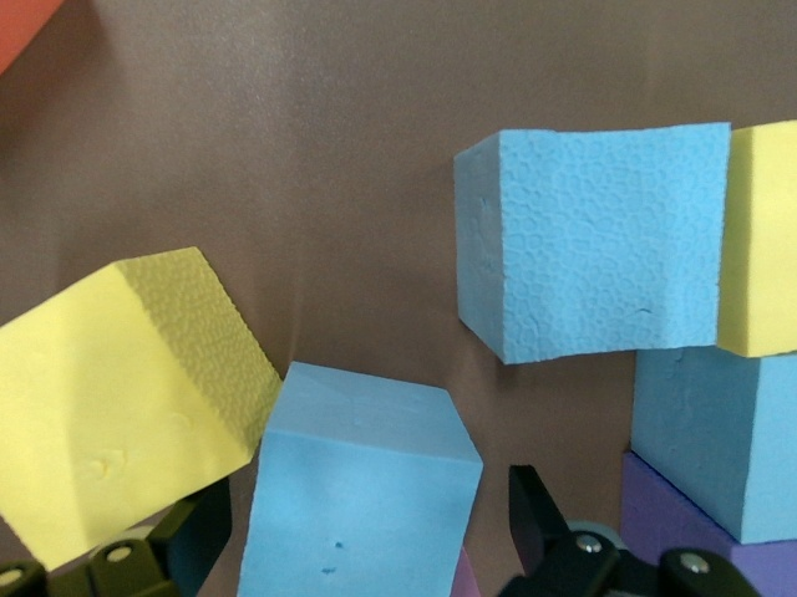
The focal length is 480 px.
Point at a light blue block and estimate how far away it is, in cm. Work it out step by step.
Location: (369, 473)
Opposite edges: (258, 477), (470, 512)
Span in the image = √((470 − 258)² + (512 − 477)²) = 215 px
Real span ≈ 5.8 cm
Depth = focal length × real span / span in the image = 480 × 5.8 / 215 = 12.9 cm
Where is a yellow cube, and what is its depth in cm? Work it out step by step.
Location: (140, 386)
Opposite edges: (57, 294), (171, 503)
Span in the image = √((171 − 57)² + (503 − 294)²) = 238 px
Real span ≈ 5.9 cm
Depth = focal length × real span / span in the image = 480 × 5.9 / 238 = 11.9 cm
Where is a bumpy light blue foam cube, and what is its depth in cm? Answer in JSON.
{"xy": [715, 411], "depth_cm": 15.3}
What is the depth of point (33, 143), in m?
0.16
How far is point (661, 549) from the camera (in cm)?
18.2
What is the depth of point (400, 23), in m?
0.16
